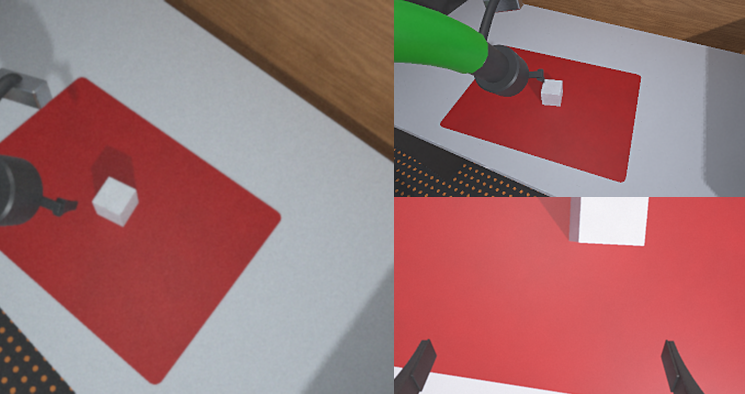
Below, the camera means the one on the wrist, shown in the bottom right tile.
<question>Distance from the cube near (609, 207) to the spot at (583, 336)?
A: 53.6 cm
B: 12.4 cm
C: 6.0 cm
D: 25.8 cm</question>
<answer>B</answer>
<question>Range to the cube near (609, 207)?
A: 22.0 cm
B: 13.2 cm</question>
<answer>A</answer>
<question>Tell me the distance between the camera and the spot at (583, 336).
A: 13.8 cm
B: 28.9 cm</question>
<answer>B</answer>
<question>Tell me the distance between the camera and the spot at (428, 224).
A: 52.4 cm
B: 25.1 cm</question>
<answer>B</answer>
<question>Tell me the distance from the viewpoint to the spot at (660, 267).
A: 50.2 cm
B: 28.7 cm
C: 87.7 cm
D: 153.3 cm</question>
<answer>B</answer>
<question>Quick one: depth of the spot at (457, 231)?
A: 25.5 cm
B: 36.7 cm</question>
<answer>A</answer>
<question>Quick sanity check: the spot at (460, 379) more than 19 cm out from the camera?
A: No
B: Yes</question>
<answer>B</answer>
